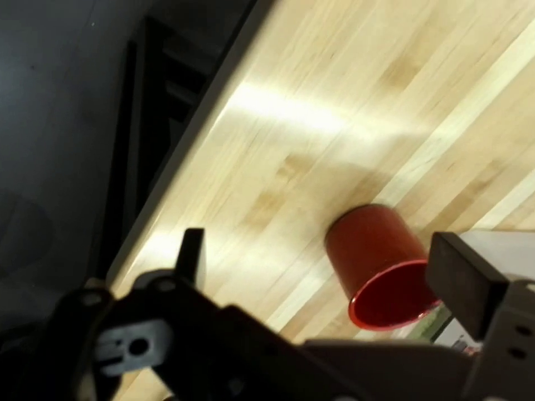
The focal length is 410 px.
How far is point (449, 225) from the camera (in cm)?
41.8
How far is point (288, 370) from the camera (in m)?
0.075
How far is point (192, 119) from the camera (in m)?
0.325
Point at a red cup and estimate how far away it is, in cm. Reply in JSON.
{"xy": [374, 248], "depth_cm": 34.1}
